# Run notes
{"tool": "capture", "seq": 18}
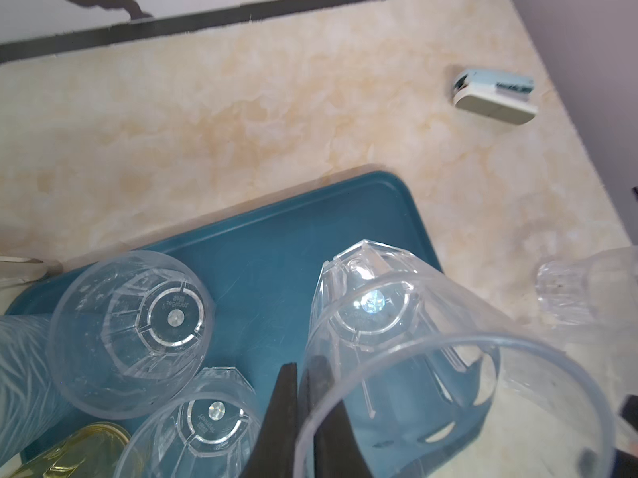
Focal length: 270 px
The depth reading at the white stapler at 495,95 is 13 inches.
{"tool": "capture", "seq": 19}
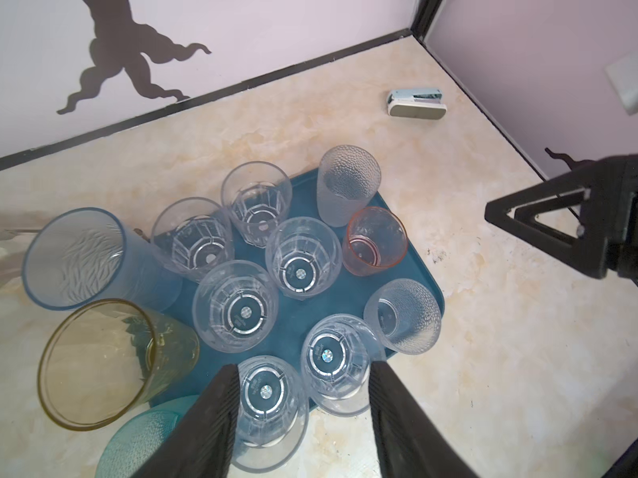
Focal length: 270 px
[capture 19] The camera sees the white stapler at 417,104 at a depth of 19 inches.
